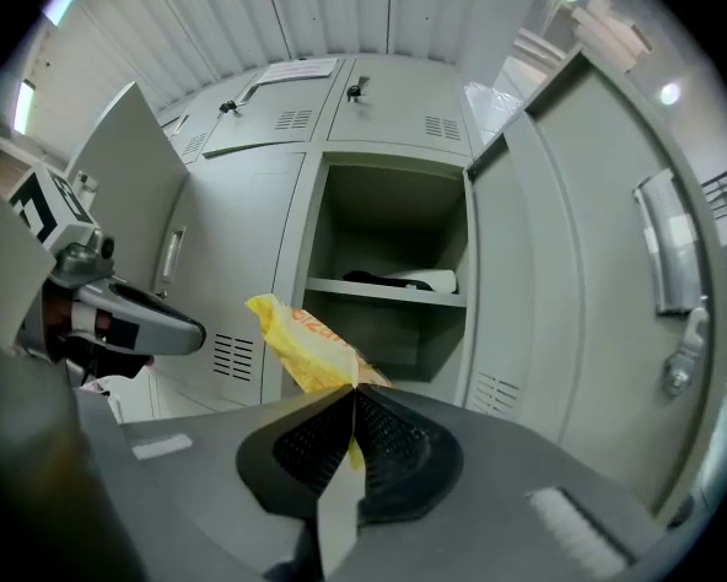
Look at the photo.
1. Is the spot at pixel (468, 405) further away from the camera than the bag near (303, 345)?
Yep.
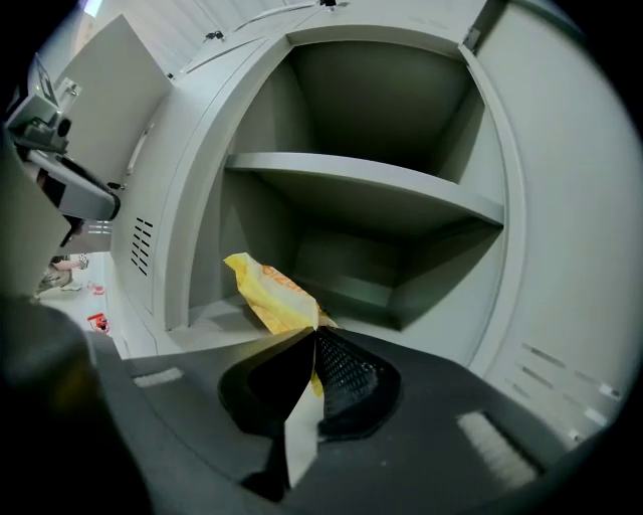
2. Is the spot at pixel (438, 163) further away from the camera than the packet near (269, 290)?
Yep.
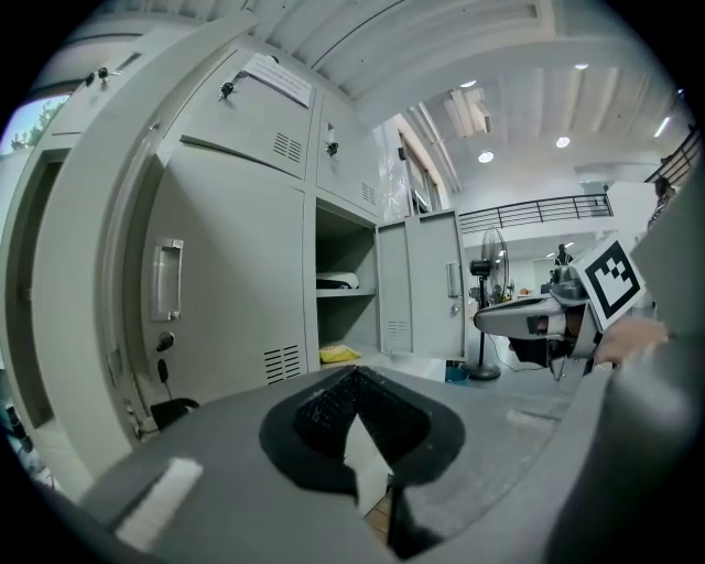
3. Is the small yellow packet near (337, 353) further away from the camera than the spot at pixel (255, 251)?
Yep.
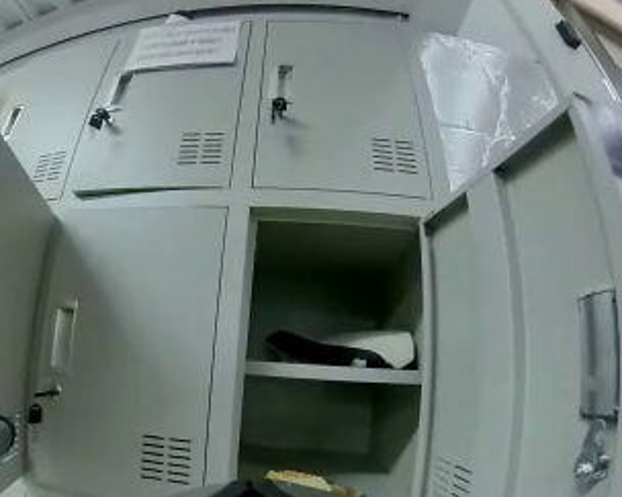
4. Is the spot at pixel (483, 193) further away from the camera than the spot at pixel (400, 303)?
Nope.
